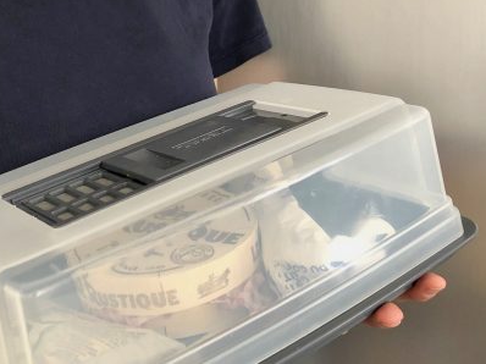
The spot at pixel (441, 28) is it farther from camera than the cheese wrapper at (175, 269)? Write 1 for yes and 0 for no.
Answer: 1
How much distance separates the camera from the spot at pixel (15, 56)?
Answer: Roughly 75.0 cm from the viewpoint.
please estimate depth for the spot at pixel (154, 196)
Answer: 67.8 cm from the camera.
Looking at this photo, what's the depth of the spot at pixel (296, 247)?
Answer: It's roughly 72.6 cm from the lens.
